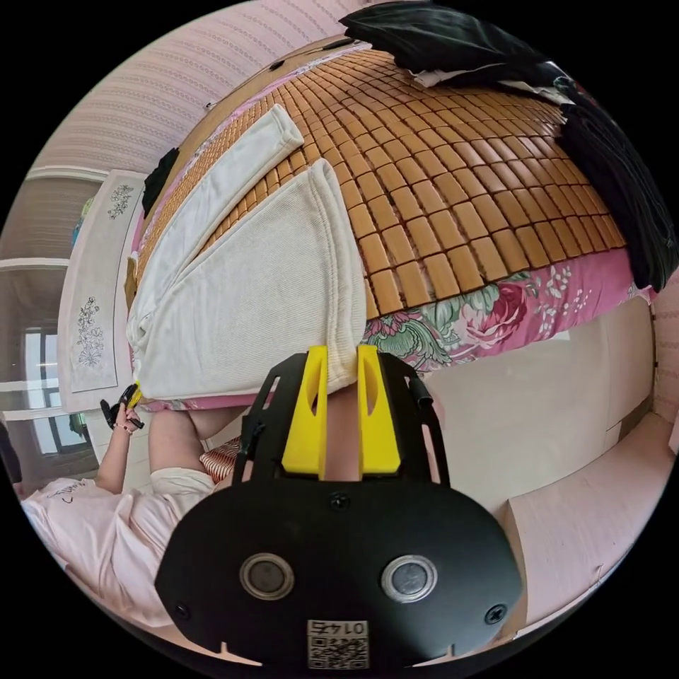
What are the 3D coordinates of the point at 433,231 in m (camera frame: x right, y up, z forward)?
(0.082, 0.101, 0.147)

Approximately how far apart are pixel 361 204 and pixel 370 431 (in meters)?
0.206

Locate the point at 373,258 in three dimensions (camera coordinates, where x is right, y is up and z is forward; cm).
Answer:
(3.1, 8.1, 17.1)

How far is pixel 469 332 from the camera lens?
0.153 m

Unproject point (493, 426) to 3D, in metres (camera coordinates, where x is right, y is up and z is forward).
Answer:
(0.551, -0.284, 0.558)

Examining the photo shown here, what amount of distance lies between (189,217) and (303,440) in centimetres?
56.7

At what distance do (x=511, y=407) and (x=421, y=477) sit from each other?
0.770 metres

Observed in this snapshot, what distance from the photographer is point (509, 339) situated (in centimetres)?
14.6

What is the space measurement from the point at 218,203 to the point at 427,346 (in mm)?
428

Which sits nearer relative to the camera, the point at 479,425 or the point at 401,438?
the point at 401,438

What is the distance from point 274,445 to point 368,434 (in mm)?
34

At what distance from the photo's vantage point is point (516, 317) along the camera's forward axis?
13.2 cm

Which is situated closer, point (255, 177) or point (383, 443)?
point (383, 443)

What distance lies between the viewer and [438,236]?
145 millimetres

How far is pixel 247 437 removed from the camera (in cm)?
6.7

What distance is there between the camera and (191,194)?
0.345 meters

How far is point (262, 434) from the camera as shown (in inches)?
2.66

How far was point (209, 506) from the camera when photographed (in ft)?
0.126

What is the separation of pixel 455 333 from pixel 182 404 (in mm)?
591

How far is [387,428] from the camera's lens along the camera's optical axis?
0.070 m

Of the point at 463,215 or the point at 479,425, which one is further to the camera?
the point at 479,425

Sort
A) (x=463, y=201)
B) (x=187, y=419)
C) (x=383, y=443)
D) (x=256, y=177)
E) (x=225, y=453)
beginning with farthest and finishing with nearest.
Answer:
1. (x=187, y=419)
2. (x=225, y=453)
3. (x=256, y=177)
4. (x=463, y=201)
5. (x=383, y=443)

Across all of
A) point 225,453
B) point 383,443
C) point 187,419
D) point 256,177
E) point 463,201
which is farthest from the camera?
point 187,419
